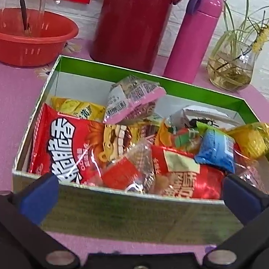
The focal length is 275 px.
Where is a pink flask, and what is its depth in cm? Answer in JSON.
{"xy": [197, 34], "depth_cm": 48.2}
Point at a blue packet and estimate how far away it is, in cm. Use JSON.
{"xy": [214, 151], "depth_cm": 25.1}
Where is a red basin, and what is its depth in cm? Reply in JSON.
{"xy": [27, 42], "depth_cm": 37.6}
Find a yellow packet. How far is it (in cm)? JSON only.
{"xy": [256, 136], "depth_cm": 30.4}
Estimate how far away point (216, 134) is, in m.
0.271
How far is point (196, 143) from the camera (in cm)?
28.7
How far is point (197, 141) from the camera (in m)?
0.293
